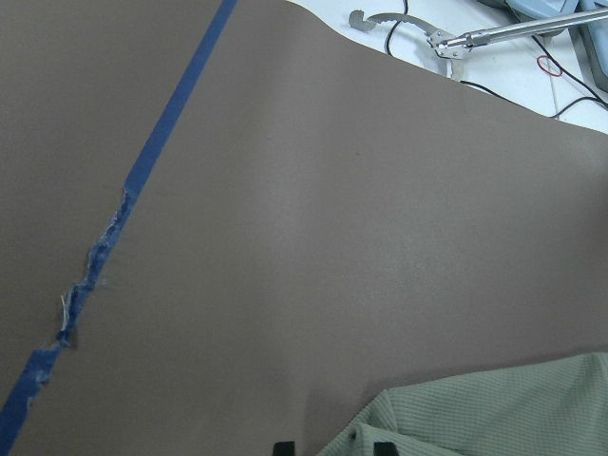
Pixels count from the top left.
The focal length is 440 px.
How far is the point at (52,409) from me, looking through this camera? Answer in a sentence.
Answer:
Along the camera's viewing axis, the point at (52,409) is 18.0 cm out.
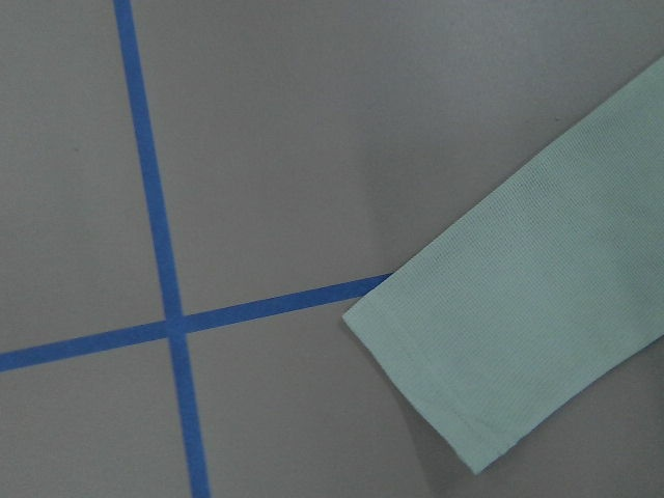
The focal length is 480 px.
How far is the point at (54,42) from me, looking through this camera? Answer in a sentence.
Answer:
Along the camera's viewing axis, the point at (54,42) is 28.6 cm out.
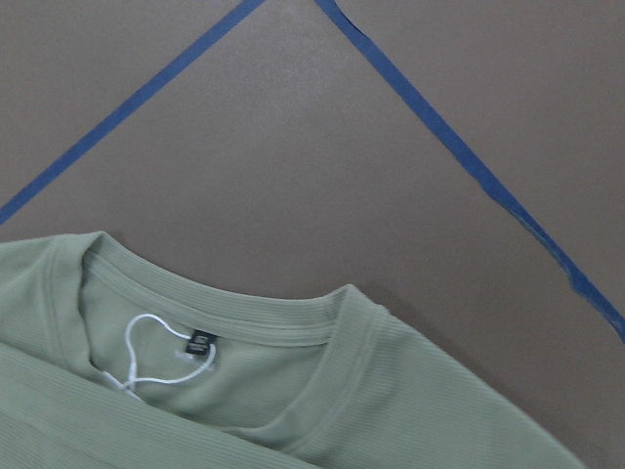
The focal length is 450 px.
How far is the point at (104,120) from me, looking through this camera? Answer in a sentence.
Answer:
Along the camera's viewing axis, the point at (104,120) is 29.6 cm out.
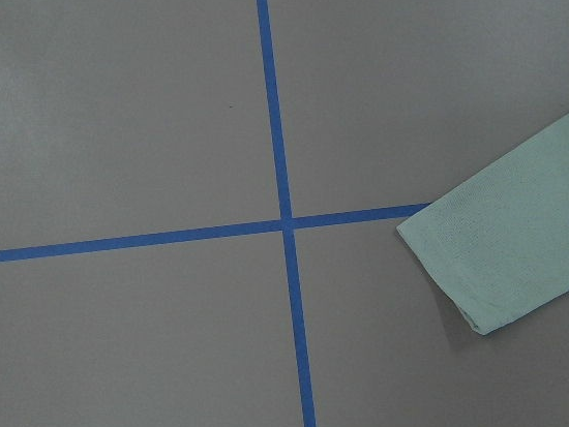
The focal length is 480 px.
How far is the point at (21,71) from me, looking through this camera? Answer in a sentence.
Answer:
Along the camera's viewing axis, the point at (21,71) is 45.1 cm out.
